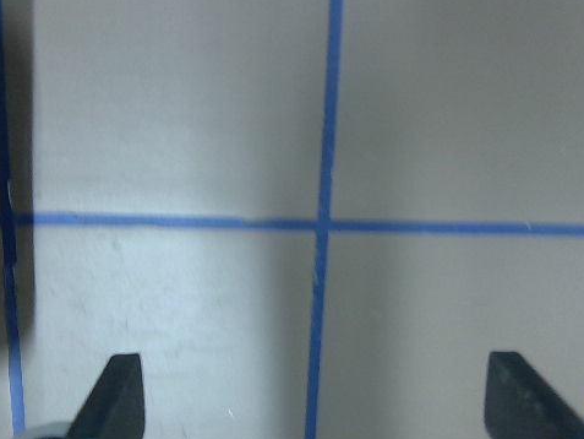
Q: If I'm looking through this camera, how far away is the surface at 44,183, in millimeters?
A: 415
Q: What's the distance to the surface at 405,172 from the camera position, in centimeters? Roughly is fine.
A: 43
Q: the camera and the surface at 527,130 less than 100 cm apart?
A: yes
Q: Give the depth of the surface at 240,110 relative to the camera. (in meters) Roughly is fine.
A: 0.41
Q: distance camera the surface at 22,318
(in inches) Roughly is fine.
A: 17
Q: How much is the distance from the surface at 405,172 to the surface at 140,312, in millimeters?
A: 228
